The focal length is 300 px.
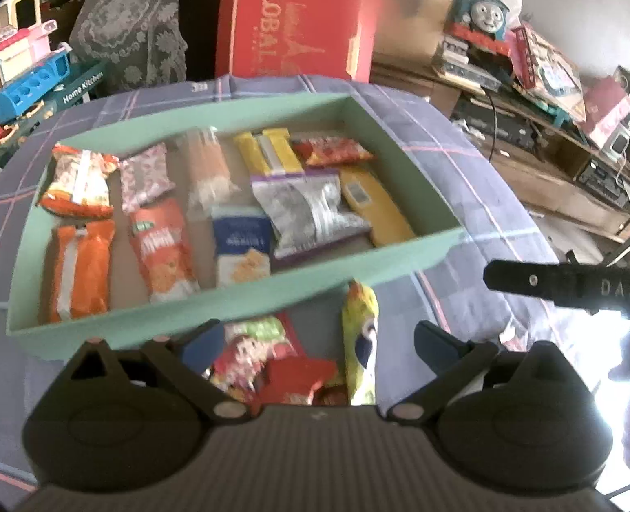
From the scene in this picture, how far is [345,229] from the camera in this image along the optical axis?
25.7cm

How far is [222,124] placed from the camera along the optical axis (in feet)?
1.071

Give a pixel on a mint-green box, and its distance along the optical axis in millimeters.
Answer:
(241,305), 204 millimeters

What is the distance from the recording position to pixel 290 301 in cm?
22.7

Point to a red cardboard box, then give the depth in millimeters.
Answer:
[298,28], 508 millimeters

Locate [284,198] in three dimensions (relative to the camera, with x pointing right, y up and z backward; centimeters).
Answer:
(-2.7, 5.1, -26.7)

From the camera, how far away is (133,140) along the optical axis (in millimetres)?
290

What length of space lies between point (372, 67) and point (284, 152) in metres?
0.529

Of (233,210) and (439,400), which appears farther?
(233,210)

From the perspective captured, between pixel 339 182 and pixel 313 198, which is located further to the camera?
pixel 339 182

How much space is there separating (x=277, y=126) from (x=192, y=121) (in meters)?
0.109

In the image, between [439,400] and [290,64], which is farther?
[290,64]

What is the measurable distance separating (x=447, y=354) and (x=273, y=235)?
0.191m

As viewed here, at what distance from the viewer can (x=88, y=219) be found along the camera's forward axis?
24.8cm

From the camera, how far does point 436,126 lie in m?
0.476

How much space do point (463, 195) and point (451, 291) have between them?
0.161 m

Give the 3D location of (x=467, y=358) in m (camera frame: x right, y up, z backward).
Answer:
(0.046, -0.031, -0.080)

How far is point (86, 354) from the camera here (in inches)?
2.79

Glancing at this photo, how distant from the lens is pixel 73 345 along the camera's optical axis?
0.537ft
